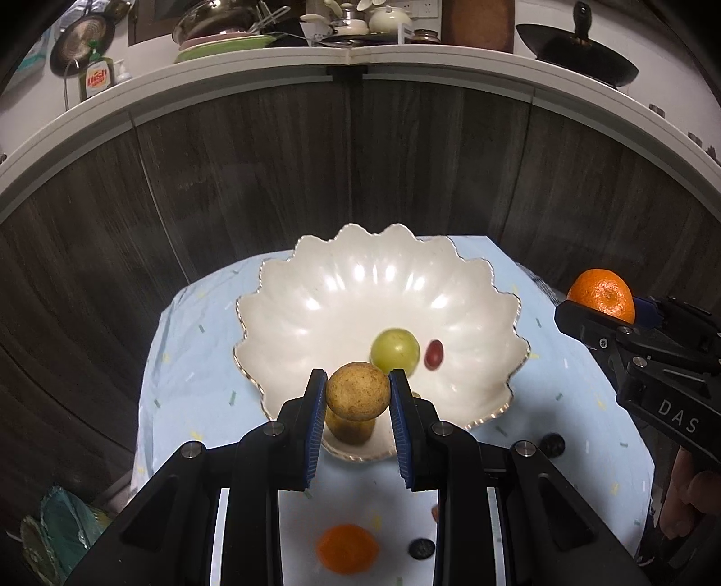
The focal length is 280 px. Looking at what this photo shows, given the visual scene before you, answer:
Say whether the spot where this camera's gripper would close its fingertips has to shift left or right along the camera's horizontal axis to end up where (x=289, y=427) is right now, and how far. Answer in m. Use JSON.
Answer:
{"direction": "left", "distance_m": 0.020}

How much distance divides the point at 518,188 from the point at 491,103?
0.497 feet

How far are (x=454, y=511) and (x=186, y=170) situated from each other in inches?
19.00

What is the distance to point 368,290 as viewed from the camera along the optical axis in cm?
34.9

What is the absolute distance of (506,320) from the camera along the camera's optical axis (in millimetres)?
256

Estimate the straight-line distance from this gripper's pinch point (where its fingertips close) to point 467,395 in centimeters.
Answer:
15.8

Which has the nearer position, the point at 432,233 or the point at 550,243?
the point at 550,243

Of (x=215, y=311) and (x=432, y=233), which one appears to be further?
(x=432, y=233)

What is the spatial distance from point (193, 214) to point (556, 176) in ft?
1.946

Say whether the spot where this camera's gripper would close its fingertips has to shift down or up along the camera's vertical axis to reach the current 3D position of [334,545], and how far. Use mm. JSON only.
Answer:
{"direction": "down", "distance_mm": 133}

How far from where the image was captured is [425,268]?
34.0 centimetres

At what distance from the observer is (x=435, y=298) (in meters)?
0.334

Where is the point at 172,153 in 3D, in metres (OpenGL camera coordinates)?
(-0.277, 0.230, -0.301)

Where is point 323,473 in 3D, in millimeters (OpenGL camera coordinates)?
(-29, -144, -208)

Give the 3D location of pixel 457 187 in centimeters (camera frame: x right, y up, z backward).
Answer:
(18.9, 22.3, -46.1)

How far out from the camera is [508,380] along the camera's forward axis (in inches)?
8.06

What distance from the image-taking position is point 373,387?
0.348 ft

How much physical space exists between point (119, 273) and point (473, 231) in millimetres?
637

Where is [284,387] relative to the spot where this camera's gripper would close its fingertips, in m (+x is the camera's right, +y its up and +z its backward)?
(-0.065, -0.038, -0.106)

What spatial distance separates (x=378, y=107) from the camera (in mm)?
455

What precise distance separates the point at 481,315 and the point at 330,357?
0.569 feet

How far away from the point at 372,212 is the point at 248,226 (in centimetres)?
30.4

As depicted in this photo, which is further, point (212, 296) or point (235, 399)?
point (212, 296)

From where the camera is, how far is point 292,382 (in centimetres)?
25.3

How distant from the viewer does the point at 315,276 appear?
333 mm

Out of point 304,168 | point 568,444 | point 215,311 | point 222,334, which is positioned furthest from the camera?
point 304,168

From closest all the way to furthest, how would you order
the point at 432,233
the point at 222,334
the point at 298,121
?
the point at 222,334 → the point at 298,121 → the point at 432,233
